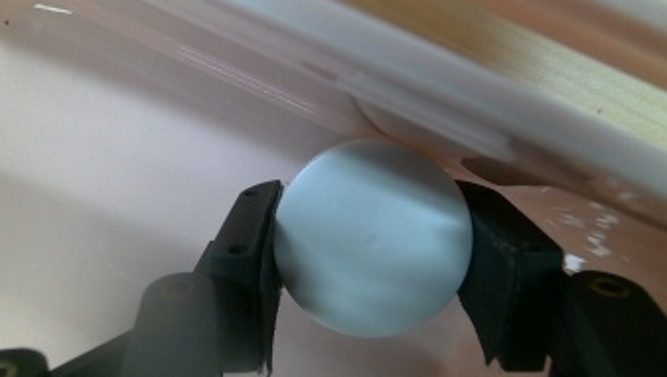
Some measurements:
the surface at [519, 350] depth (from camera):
8 cm
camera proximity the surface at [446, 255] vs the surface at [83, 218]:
The surface at [446, 255]
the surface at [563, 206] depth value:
16 cm
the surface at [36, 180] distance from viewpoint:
16 cm
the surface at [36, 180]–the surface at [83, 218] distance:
2 cm
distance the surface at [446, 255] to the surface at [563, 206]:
9 cm
